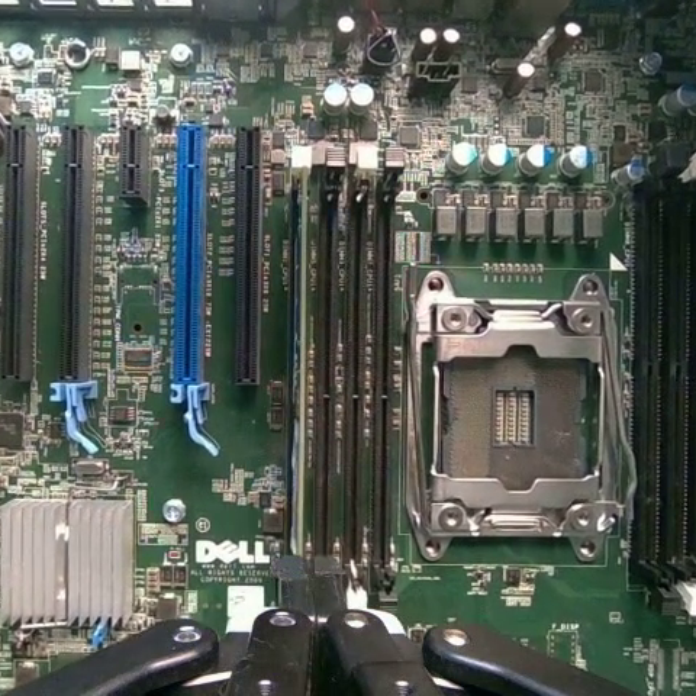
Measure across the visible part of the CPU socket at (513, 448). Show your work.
Real size: about 8.4 cm
Edges: (512, 537), (516, 301)
Apparent size = sqrt((516 - 512)^2 + (537 - 301)^2) = 236 px
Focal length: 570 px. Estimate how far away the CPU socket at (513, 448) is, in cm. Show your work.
Depth = focal length * real size / apparent size = 570 * 8.4 / 236 = 20.3 cm
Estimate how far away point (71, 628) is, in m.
0.205
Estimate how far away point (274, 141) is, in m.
0.208
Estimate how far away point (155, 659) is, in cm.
8.2
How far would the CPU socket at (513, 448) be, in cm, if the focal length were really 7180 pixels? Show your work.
Depth = focal length * real size / apparent size = 7180 * 8.4 / 236 = 255.6 cm
